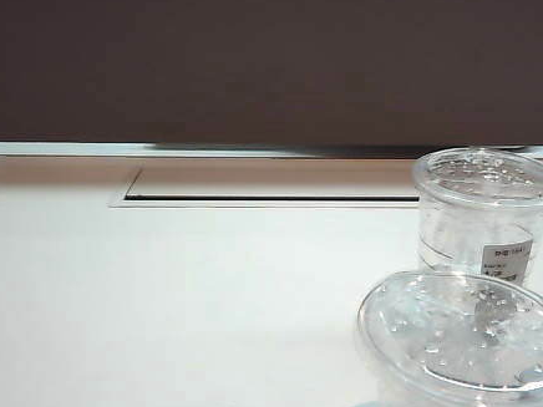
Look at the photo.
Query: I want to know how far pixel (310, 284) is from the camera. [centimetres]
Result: It's about 47 centimetres away.
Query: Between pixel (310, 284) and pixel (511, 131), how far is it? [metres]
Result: Just about 0.41 metres.
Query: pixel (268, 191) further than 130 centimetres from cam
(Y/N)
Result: N
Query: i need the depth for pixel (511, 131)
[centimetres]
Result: 72 centimetres or so.
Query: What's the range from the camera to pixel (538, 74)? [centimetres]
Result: I'd say 69 centimetres.
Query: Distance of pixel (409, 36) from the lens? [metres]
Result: It's about 0.67 metres away.
